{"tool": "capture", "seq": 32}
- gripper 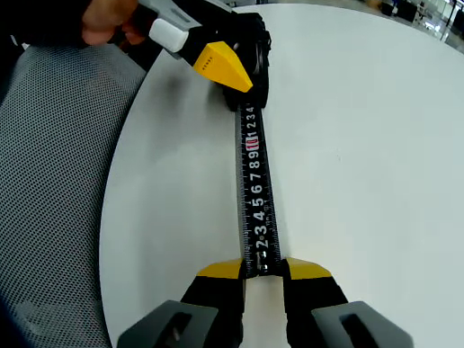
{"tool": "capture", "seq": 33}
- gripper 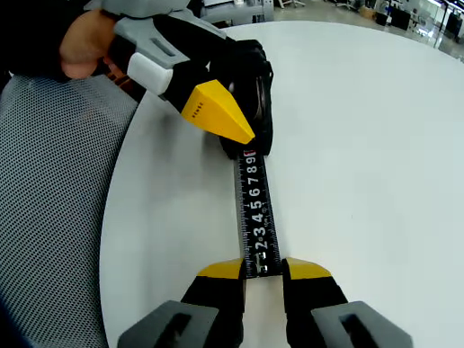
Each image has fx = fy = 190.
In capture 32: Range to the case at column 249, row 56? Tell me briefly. 13.8 centimetres from the camera.
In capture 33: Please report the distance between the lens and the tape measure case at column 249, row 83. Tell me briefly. 12.4 centimetres.
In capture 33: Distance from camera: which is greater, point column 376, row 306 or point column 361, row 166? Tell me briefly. point column 361, row 166
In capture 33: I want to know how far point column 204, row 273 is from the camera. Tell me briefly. Roughly 8.8 centimetres.
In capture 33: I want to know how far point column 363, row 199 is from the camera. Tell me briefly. 12.8 centimetres or so.
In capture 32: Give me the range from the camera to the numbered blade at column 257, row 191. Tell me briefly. Its depth is about 13.1 centimetres.
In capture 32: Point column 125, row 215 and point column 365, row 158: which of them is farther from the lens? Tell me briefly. Point column 125, row 215 is deeper.
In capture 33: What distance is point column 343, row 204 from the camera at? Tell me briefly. Roughly 13.1 centimetres from the viewpoint.
